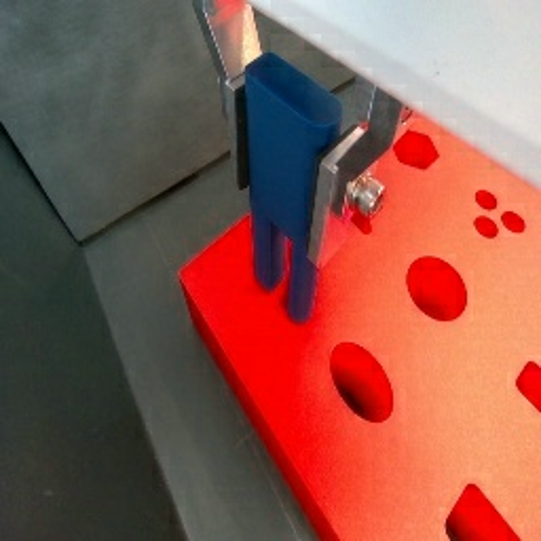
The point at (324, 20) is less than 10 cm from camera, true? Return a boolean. True
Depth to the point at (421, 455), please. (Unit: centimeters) About 15.9 cm
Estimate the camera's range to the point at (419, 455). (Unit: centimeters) About 15.9 cm
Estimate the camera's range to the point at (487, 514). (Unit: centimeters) About 15.2 cm
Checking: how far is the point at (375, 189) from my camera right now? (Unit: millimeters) About 109 mm
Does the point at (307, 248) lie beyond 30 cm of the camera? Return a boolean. False
